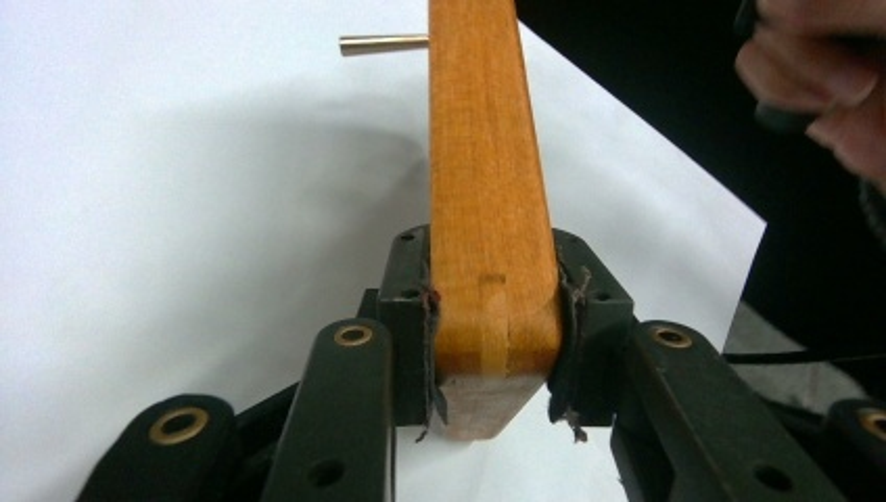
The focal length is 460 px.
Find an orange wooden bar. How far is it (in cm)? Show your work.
Pixel: (485, 157)
Edge pixels: (431, 221), (545, 215)
Size in pixels = sqrt((545 - 431)^2 + (221 - 215)^2) = 114 px
Actual size: about 2.2 cm
Depth = focal length * actual size / size in pixels = 460 * 2.2 / 114 = 8.9 cm
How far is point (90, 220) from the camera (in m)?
0.167
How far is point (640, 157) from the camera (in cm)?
35.8
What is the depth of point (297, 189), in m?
0.213
